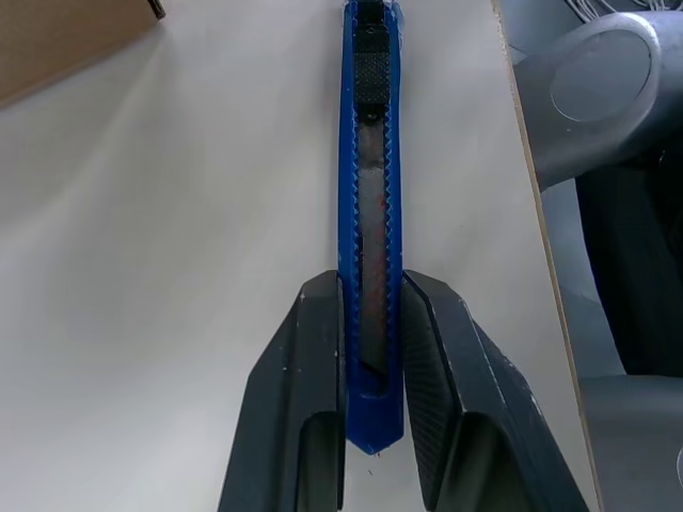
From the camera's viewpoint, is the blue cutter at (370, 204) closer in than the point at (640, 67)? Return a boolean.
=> True
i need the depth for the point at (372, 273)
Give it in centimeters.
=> Around 9.5 cm.
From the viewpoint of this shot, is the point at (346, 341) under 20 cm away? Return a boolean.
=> True
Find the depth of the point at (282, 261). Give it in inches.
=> Around 4.2 in.
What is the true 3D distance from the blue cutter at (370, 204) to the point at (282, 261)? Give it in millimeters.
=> Around 27 mm.
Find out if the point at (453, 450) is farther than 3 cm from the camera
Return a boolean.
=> True
